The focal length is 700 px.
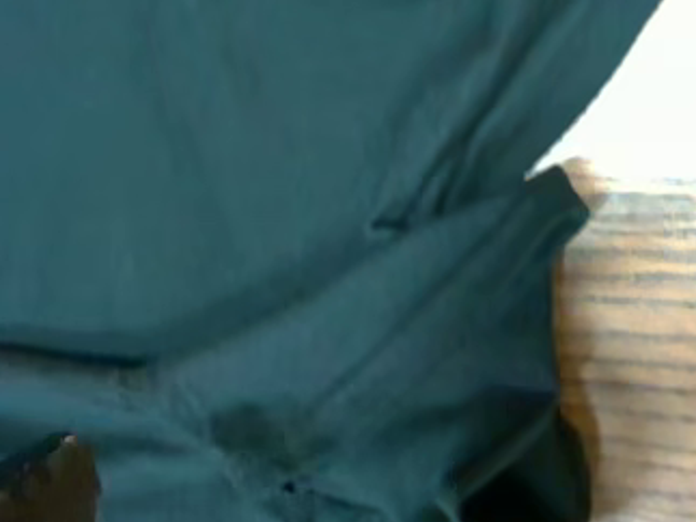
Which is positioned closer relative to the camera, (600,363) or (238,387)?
(600,363)

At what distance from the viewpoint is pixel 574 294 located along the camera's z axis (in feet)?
0.787

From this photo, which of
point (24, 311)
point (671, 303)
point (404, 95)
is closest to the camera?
point (671, 303)

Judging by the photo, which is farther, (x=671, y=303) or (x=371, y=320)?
(x=371, y=320)

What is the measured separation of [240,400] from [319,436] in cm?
3.6

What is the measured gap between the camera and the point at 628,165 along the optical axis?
228 mm

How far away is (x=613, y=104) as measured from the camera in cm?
22.7

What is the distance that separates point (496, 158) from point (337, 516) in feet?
0.495

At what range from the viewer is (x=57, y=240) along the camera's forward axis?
12.42 inches

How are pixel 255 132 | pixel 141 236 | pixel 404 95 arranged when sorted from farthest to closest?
pixel 141 236
pixel 255 132
pixel 404 95

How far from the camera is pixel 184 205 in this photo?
29.0 cm

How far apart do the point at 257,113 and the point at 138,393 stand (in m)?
0.125

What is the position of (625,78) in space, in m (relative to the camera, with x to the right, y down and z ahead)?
(0.094, -0.061, 0.224)

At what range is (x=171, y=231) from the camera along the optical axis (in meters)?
0.294

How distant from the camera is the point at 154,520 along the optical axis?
1.016ft

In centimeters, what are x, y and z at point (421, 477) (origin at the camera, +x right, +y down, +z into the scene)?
(2.7, 7.7, 25.4)

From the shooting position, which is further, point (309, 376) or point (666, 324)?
point (309, 376)

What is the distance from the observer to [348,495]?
0.272 meters

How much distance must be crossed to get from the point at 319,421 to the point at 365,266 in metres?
0.064

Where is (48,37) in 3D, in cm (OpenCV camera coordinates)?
(-12.5, -9.4, 30.0)

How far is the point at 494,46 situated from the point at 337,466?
165 mm

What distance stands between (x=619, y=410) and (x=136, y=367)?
0.195 m

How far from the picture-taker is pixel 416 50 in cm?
24.5
